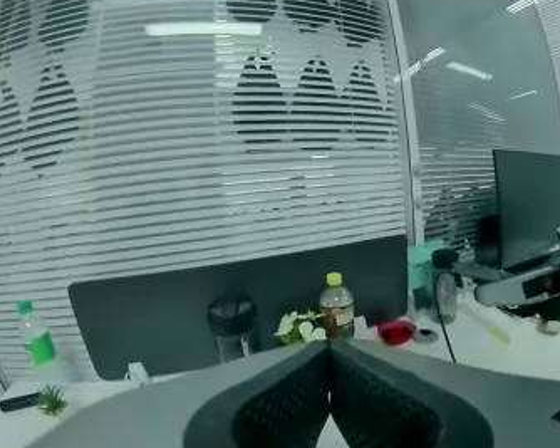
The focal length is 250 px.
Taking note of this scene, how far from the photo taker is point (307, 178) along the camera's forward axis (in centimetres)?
61.5

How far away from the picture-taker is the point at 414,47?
61.6 cm

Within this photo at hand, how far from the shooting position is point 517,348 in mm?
390

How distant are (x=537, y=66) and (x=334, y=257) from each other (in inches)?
58.34

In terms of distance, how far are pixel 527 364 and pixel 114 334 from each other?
2.845 feet

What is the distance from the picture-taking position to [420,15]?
608 millimetres

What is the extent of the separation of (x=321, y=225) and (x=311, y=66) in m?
0.423

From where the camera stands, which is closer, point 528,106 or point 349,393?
point 349,393

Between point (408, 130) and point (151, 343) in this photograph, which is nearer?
point (151, 343)

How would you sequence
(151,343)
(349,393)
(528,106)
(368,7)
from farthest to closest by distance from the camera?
(528,106), (368,7), (151,343), (349,393)

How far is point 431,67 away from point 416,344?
0.820 m

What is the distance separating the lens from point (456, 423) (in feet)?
0.137

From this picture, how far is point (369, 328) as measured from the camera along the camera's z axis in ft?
1.987

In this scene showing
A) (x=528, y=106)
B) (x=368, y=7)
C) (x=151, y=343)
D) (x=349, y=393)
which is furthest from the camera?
(x=528, y=106)

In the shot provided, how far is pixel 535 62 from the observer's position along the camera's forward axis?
2.472 ft

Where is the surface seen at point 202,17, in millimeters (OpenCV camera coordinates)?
(-214, -515, 531)

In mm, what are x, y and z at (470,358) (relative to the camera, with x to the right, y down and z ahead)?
(399, 298, 415)

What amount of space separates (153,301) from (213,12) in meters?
0.696

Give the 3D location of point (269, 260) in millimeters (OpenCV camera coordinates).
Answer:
(-24, 78, 538)

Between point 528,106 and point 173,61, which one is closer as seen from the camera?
point 173,61

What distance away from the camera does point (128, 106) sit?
52.4 centimetres

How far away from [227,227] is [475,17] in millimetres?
1225

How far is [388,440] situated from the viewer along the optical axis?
0.064m
